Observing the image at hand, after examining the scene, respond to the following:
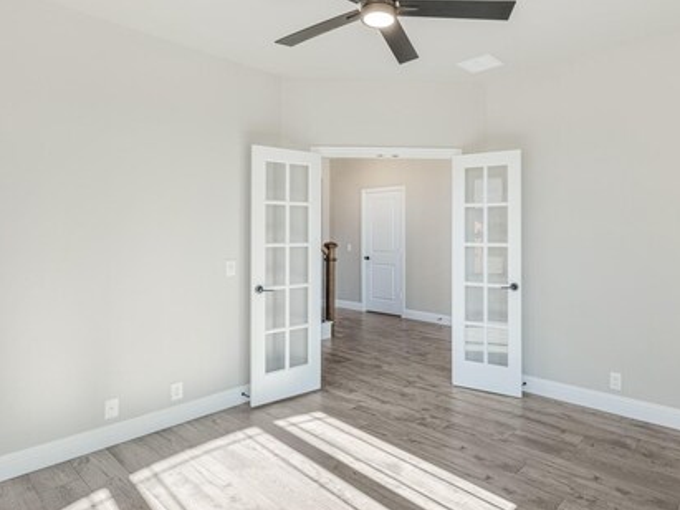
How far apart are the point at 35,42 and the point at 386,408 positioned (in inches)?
140

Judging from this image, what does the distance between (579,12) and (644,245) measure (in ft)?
5.86

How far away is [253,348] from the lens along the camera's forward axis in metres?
4.14

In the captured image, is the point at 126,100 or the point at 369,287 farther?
the point at 369,287

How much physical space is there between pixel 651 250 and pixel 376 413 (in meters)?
2.51

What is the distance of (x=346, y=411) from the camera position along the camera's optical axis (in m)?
3.95

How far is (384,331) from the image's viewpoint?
6830 millimetres

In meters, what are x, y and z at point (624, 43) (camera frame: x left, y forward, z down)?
(-2.24, 3.33, -1.66)

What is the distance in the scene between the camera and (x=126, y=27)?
3.52 meters

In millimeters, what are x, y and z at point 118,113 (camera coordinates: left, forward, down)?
(1524, 3521, -1004)

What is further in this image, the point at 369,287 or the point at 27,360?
the point at 369,287

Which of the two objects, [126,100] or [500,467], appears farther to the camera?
[126,100]

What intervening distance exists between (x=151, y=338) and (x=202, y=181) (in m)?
1.26

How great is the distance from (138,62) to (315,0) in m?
1.46

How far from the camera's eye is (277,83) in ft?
14.5

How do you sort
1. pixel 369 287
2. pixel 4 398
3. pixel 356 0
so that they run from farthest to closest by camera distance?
1. pixel 369 287
2. pixel 4 398
3. pixel 356 0

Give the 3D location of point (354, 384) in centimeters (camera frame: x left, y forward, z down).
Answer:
(-17, 459, 124)

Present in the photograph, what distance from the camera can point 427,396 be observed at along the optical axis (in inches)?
165

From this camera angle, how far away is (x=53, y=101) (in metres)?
3.26

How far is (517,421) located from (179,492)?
2.36m

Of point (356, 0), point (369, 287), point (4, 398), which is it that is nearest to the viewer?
point (356, 0)

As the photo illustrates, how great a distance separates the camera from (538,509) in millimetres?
2441

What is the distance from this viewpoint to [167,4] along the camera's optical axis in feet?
10.3
